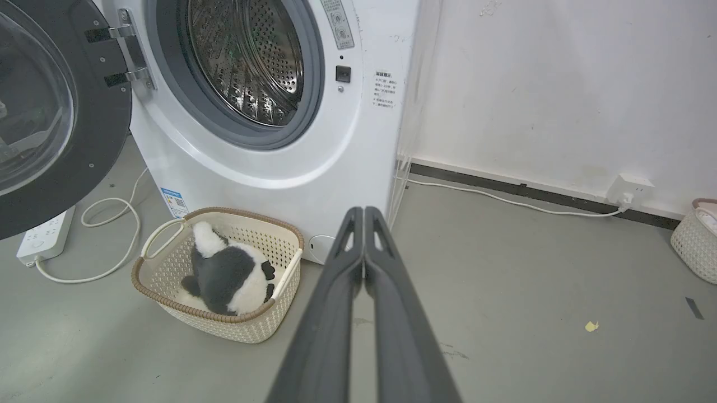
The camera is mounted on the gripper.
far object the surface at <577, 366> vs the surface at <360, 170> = surface at <577, 366>
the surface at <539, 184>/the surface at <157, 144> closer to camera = surface at <157, 144>
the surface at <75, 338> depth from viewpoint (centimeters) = 54.3
